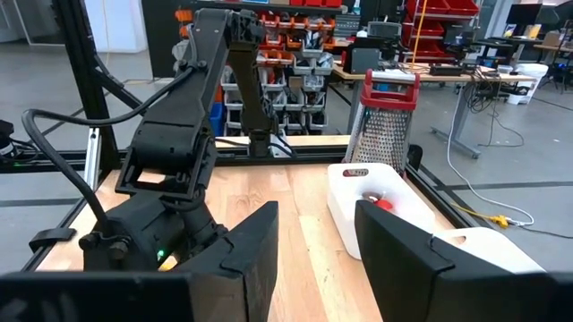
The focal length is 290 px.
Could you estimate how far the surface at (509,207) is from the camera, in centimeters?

About 203 cm

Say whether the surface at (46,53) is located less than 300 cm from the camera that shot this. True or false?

False

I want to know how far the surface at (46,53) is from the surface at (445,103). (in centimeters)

About 691 cm

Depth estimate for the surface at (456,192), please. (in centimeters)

About 220 cm

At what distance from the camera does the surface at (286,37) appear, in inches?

About 86 in

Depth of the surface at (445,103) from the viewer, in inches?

About 175 in

